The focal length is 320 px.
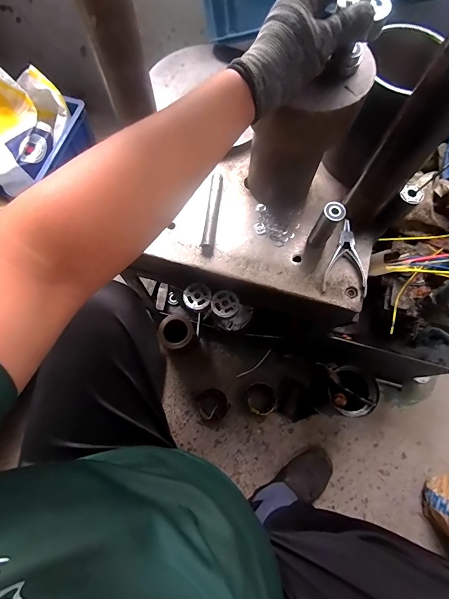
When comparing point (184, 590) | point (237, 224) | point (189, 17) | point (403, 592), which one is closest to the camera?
point (184, 590)

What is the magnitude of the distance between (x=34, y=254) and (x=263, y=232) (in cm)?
39.0

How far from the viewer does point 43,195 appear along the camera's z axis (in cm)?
24.3

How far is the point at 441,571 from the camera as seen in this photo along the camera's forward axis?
0.394 meters

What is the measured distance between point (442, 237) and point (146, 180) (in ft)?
2.111

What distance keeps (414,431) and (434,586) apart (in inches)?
21.61

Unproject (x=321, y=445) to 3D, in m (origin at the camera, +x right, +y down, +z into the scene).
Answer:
(0.261, 0.393, 0.866)

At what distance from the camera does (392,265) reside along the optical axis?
0.616 metres

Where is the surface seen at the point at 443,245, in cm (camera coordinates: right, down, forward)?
(44.7, -11.1, 65.6)

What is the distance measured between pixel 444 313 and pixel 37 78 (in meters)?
1.059

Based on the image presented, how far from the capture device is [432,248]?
659 millimetres

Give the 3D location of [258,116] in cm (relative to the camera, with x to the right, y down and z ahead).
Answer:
(3.6, -19.4, 34.0)

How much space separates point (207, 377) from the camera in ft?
2.967

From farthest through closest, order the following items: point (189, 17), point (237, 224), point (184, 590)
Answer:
point (189, 17)
point (237, 224)
point (184, 590)

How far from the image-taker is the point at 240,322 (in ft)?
2.965

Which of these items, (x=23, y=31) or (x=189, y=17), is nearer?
(x=189, y=17)

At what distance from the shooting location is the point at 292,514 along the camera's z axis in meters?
0.668

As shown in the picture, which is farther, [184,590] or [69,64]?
[69,64]

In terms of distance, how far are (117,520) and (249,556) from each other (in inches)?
7.21

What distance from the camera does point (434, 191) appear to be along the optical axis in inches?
25.67

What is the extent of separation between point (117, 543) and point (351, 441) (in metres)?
0.773

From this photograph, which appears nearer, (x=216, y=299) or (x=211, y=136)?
(x=211, y=136)

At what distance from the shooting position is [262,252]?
550 mm
